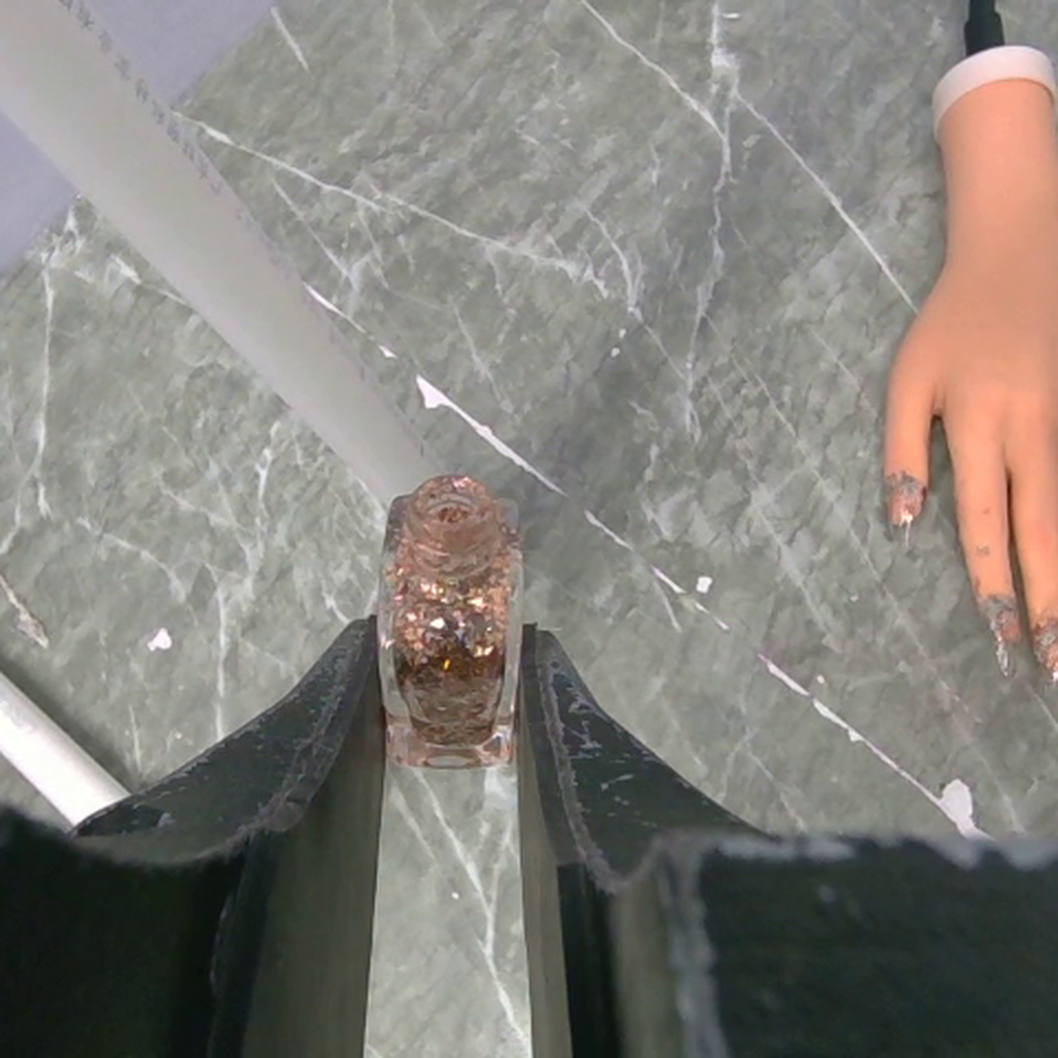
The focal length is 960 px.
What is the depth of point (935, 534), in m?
0.387
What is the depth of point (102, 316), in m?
0.544
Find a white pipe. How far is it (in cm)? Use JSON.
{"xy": [31, 45], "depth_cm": 15.9}
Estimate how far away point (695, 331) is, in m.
0.445
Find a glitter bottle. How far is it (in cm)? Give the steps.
Pixel: (452, 545)
Opposite edges: (380, 620), (518, 623)
Apparent span = sqrt((518 - 380)^2 + (623 - 620)^2) = 138 px
Physical span ≈ 2.1 cm
Distance = focal length * physical span / apparent span = 960 * 2.1 / 138 = 14.6 cm
